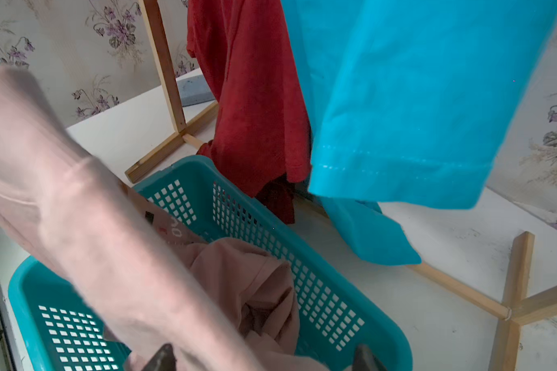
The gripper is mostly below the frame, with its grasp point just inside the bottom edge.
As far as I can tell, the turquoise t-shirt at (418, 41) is 8 centimeters from the camera.
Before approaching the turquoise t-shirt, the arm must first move 5 centimeters to the right and 9 centimeters up.
